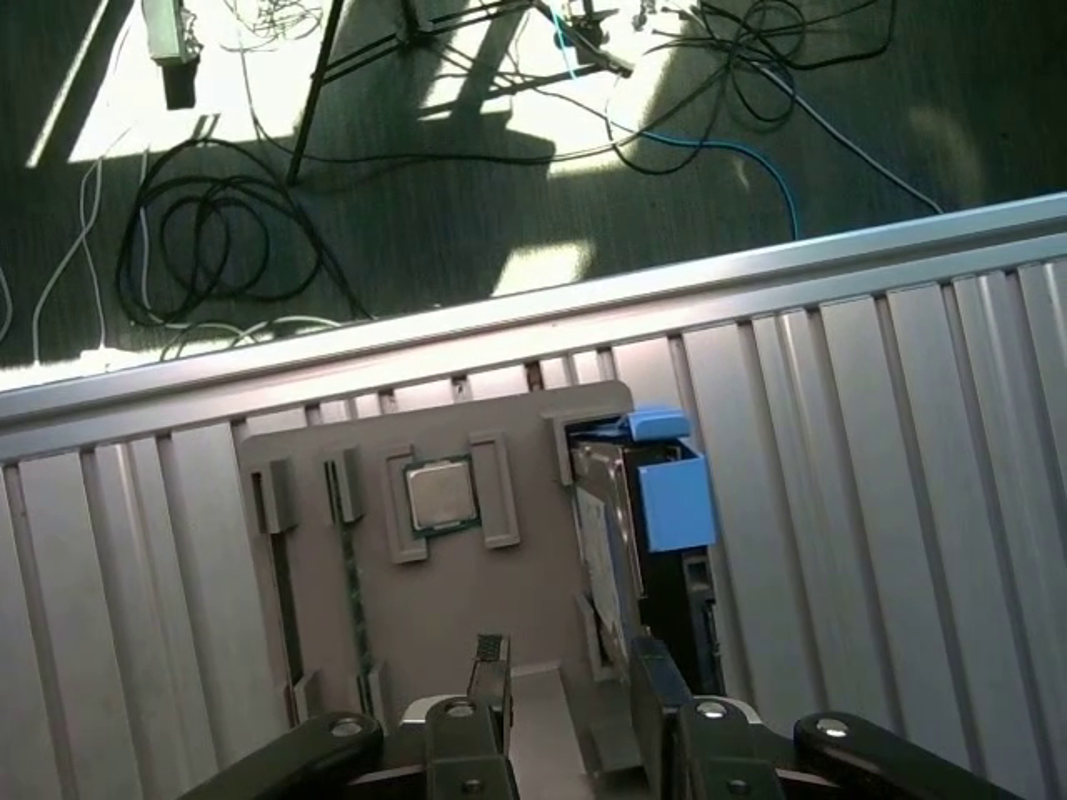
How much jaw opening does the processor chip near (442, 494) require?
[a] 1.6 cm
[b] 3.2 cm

b

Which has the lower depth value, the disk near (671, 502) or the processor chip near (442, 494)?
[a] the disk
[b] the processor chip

a

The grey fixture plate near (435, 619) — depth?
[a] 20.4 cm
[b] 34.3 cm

b

